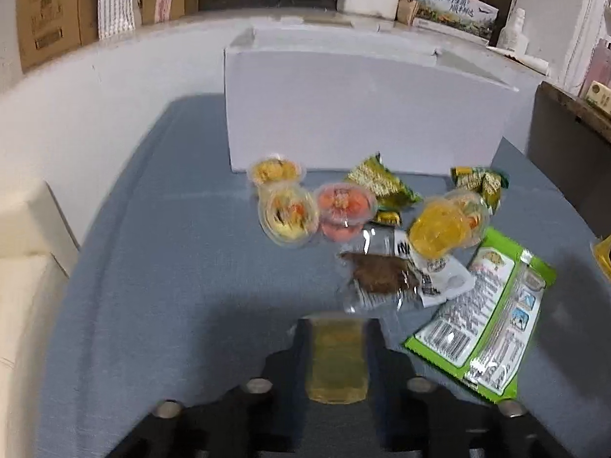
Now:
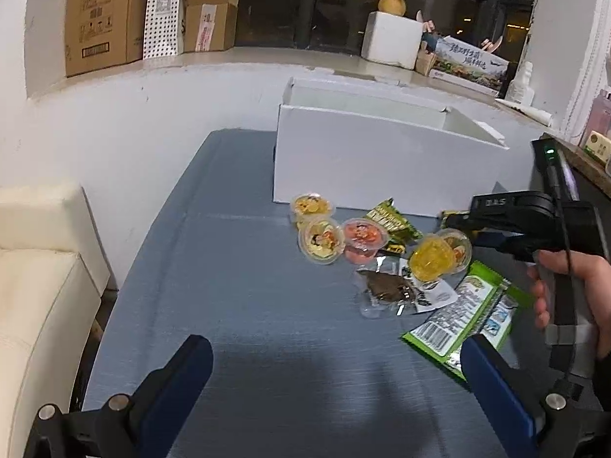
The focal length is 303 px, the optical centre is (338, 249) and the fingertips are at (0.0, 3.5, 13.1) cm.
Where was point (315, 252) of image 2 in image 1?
[281, 232]
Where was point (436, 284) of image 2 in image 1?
[444, 264]
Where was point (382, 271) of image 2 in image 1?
[372, 252]
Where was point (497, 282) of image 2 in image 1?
[518, 254]
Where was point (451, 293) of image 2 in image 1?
[465, 276]
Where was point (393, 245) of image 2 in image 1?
[385, 214]
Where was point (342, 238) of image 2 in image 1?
[314, 210]
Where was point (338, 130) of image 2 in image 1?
[305, 71]
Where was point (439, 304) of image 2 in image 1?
[451, 293]
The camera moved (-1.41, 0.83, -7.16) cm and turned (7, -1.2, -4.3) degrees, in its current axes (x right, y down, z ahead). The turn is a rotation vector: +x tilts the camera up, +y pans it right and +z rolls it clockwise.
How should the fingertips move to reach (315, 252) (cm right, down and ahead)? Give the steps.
Match in image 1: (281, 232)
Lens distortion: small
With the camera's turn undone = (281, 232) rotated by (-7, 1.2, 4.3) degrees = (288, 265)
Disparity in x = 288 - 315 = -27 px
Pixels from centre = 288 - 338 = -50 px
Depth = (focal length × move right - pixels from centre × move ahead) / disparity = (303 × (-1.41) - (-50) × (-7.16)) / (-27) = (-427.23 - 358) / (-27) = -785.23 / (-27) = 29.1 cm
Right of the camera = (x - centre x) × depth / focal length = (315 - 338) × 29.1 / 303 = -2.2 cm
Down from the camera = (y - centre y) × depth / focal length = (252 - 249) × 29.1 / 303 = 0.3 cm
Offset = (right, down, depth) - fingertips = (-2.2, 0.3, 29.1) - (0.0, 3.5, 13.1) = (-2.2, -3.2, 16.0) cm
Between the fingers? no
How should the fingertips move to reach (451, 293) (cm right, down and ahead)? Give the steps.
Match in image 1: (465, 276)
Lens distortion: small
With the camera's turn undone = (465, 276) rotated by (-7, 1.2, 4.3) degrees = (471, 324)
Disparity in y = 324 - 293 = 31 px
Pixels from centre = 324 - 249 = 75 px
Depth = (focal length × move down - pixels from centre × move ahead) / disparity = (303 × 0.83 - 75 × (-7.16)) / 31 = (251.49 - (-537)) / 31 = 788.49 / 31 = 25.4 cm
Right of the camera ≈ 10.0 cm
Down from the camera ≈ 3.9 cm
Offset = (right, down, depth) - fingertips = (10.0, 3.9, 25.4) - (0.0, 3.5, 13.1) = (10.0, 0.4, 12.3) cm
Between the fingers? no
